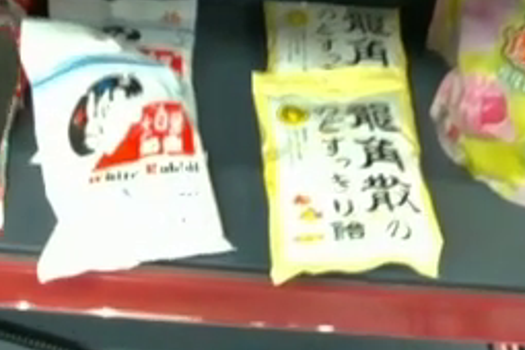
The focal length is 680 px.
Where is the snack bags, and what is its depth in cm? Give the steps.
Pixel: (348, 165)
Opposite edges: (266, 182), (420, 167)
Apparent span = √((420 − 266)² + (182 − 167)²) = 155 px
Physical span ≈ 12.3 cm
Depth = focal length × physical span ÷ apparent span = 680 × 12.3 ÷ 155 = 54.0 cm
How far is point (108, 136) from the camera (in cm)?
51.5
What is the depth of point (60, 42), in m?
0.536
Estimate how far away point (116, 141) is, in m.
0.512
